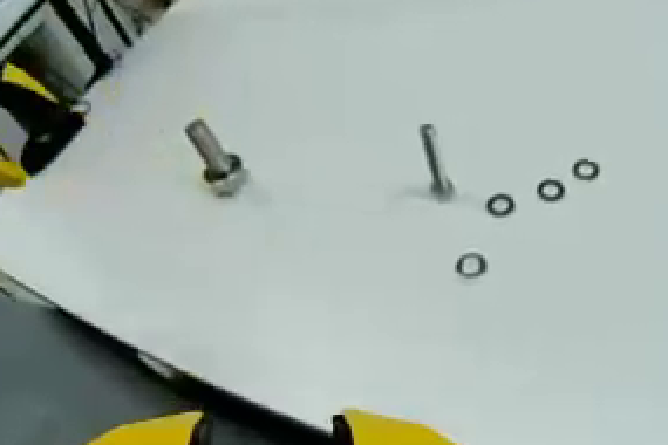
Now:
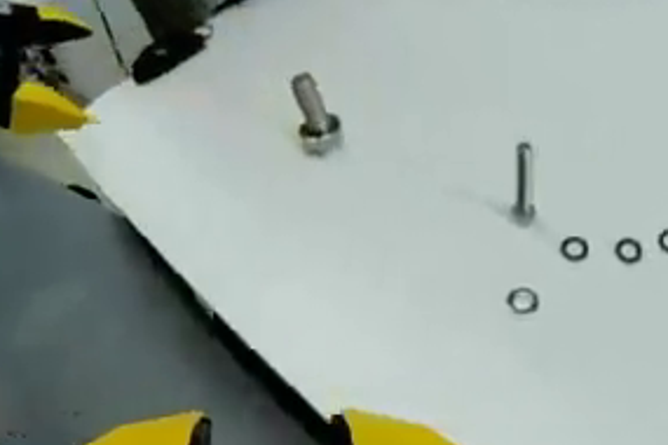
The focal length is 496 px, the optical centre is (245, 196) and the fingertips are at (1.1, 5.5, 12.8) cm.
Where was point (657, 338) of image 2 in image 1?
[600, 257]
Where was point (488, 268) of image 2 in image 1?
[420, 249]
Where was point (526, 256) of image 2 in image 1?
[454, 226]
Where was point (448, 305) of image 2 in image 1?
[397, 294]
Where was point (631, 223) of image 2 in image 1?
[544, 167]
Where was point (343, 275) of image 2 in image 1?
[287, 298]
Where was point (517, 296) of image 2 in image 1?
[463, 262]
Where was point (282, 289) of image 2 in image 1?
[232, 329]
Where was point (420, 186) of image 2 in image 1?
[335, 194]
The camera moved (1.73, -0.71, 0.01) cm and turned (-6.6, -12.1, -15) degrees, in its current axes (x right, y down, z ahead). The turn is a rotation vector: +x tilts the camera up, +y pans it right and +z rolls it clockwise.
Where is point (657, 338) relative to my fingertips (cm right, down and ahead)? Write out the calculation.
Same point in image 1: (600, 257)
Lens distortion: too large to triangulate
Depth by eye ≈ 19.4 cm
Right of the camera ≈ 22.7 cm
Down from the camera ≈ 7.9 cm
Offset = (right, down, depth) − fingertips = (22.7, 7.9, 19.4) − (1.1, 5.5, 12.8) = (21.6, 2.4, 6.6) cm
Between the fingers? no
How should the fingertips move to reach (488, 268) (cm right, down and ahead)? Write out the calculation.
Same point in image 1: (420, 249)
Lens distortion: too large to triangulate
Depth by eye ≈ 27.6 cm
Right of the camera ≈ 14.9 cm
Down from the camera ≈ 4.4 cm
Offset = (right, down, depth) − fingertips = (14.9, 4.4, 27.6) − (1.1, 5.5, 12.8) = (13.8, -1.1, 14.8) cm
Between the fingers? no
